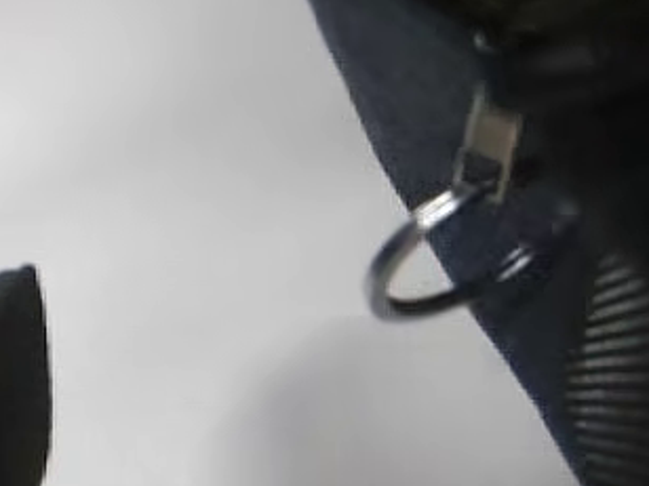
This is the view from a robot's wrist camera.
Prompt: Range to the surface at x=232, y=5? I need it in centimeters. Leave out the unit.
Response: 22.5

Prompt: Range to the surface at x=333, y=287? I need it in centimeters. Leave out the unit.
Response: 18.9

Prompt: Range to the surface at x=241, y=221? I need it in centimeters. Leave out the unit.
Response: 20.0

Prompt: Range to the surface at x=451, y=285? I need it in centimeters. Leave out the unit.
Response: 18.3

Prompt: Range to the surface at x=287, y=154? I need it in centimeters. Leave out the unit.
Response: 20.4

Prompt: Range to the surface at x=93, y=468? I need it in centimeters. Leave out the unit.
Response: 18.6

